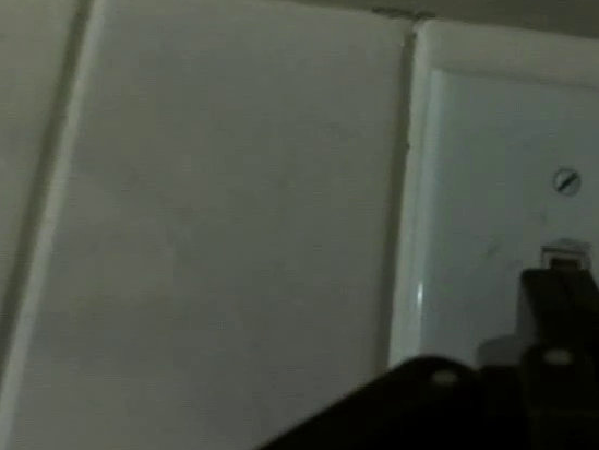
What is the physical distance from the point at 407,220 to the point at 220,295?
4.7 cm

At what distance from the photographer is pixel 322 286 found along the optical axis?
18.6cm

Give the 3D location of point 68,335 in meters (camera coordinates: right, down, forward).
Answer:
(-0.050, 0.025, 0.185)

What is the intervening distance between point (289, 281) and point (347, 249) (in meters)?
0.015

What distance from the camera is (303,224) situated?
19.1cm

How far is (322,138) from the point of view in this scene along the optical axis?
0.647 ft

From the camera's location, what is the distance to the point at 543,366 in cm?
12.0

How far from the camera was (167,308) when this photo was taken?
0.610ft

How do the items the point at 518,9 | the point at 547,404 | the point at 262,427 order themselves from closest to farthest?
the point at 547,404 < the point at 262,427 < the point at 518,9

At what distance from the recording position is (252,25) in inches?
8.13

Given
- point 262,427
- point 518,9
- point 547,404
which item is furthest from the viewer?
point 518,9

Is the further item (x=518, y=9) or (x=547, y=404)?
(x=518, y=9)

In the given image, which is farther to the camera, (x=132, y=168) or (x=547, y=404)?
(x=132, y=168)

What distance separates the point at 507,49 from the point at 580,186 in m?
0.042

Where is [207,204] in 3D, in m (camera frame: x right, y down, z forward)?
(-0.021, -0.005, 0.193)

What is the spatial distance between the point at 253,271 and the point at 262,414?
33mm

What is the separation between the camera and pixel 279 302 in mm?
185

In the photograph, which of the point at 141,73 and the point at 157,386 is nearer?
the point at 157,386

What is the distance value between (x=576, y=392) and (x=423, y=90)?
107mm

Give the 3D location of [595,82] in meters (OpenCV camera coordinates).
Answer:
(0.076, -0.037, 0.199)

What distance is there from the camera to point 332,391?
0.179m

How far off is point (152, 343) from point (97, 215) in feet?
0.108

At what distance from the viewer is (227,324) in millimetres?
184
